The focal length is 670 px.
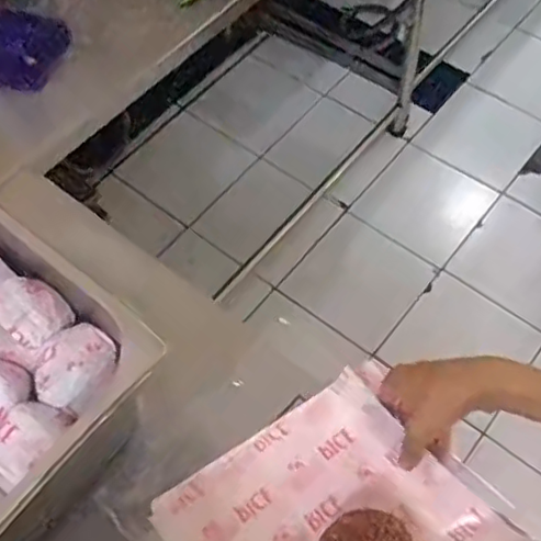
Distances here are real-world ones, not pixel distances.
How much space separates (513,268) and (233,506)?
4.417 ft

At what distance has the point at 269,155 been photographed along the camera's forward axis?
6.179ft

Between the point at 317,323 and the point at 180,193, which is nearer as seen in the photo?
the point at 317,323

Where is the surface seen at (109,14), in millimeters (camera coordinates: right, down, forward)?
(-240, -381, 1009)

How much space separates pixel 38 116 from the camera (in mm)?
1031

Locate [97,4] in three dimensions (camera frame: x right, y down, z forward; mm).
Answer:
(-256, -393, 1004)

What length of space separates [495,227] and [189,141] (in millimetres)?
872

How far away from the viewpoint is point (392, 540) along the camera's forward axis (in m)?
0.546

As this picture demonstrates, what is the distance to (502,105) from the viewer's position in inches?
79.60

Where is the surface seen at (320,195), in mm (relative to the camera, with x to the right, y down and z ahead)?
(137, -202, 1819)

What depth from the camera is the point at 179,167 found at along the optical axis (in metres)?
1.905

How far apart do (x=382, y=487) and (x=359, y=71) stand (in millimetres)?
1543

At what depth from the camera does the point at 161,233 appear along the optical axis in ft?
6.201

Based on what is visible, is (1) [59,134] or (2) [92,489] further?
(1) [59,134]

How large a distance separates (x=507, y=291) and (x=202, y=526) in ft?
4.474

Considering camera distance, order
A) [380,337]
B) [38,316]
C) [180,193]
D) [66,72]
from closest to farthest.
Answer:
[38,316]
[66,72]
[380,337]
[180,193]

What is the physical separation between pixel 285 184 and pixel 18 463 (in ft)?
4.716

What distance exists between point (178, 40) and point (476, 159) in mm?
1337

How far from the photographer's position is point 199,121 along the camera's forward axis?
75.34 inches

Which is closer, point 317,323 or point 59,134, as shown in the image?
point 59,134

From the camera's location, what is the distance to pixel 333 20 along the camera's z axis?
1885mm

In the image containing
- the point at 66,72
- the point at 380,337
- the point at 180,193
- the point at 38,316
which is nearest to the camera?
the point at 38,316

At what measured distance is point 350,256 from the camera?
173.9 cm
